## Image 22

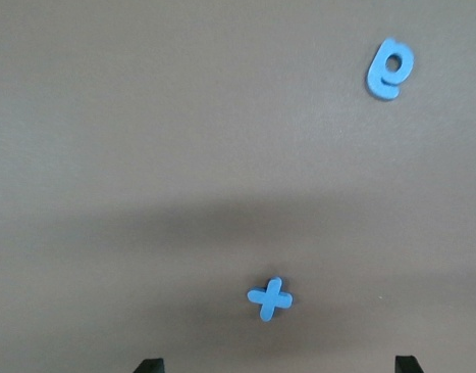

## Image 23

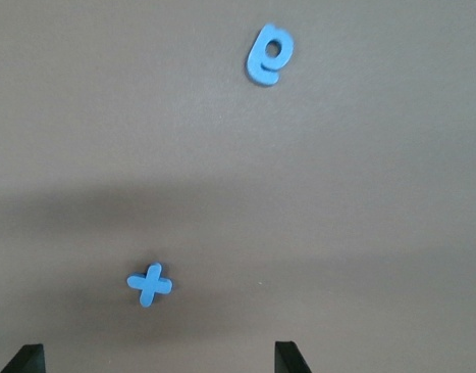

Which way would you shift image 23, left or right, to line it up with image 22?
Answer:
Right
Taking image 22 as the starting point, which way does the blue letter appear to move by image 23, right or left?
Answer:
Left
